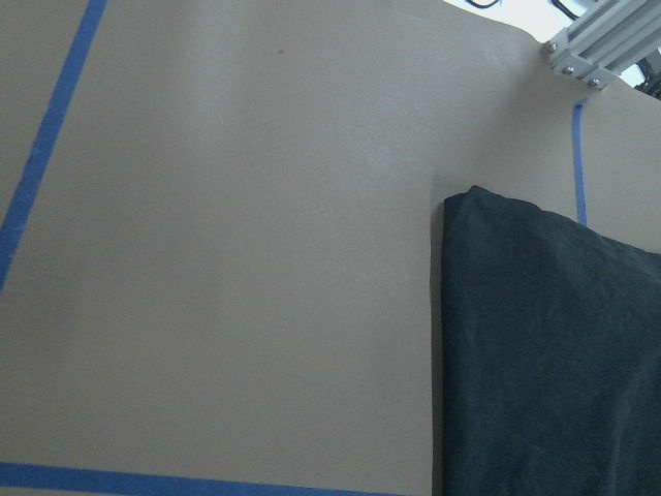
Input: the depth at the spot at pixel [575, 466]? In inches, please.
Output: 12.9
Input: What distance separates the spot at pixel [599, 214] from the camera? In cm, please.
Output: 42.0
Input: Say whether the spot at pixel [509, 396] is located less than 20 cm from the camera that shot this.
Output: no
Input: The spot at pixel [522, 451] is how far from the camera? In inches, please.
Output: 12.5
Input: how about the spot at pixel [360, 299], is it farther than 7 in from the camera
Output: yes
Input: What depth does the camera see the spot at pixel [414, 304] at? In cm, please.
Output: 32.5
